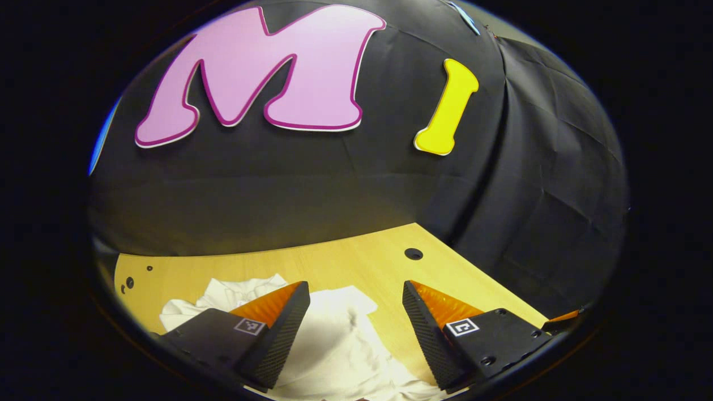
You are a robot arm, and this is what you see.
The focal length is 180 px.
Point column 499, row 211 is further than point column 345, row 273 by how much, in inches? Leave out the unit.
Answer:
7.0
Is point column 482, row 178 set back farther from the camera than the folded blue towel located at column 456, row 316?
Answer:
Folded blue towel not found.
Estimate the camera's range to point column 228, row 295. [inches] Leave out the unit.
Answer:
9.4
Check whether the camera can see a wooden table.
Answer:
Yes.
